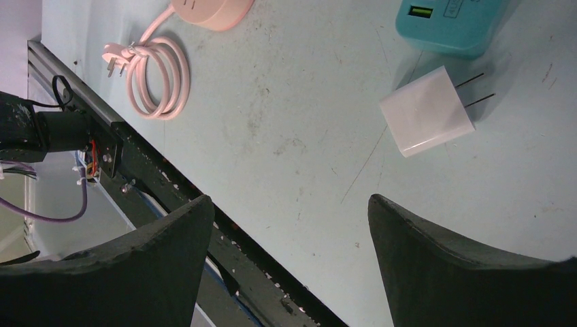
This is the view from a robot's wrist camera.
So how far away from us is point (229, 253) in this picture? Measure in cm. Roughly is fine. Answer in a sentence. The range from the camera to point (229, 253) is 33 centimeters.
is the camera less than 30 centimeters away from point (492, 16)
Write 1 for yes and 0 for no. 1
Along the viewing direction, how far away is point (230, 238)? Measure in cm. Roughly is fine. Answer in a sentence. Point (230, 238) has a depth from the camera of 33 centimeters.
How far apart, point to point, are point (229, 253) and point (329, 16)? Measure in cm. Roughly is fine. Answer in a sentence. Measured in 3D, the distance from point (229, 253) to point (329, 16) is 26 centimeters.
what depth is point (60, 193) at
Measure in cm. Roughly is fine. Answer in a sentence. The distance between the lens and point (60, 193) is 61 centimeters.
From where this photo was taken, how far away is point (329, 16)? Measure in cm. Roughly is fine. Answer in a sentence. Seen from the camera, point (329, 16) lies at a depth of 23 centimeters.
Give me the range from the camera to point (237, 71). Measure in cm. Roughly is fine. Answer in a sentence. The range from the camera to point (237, 71) is 29 centimeters.
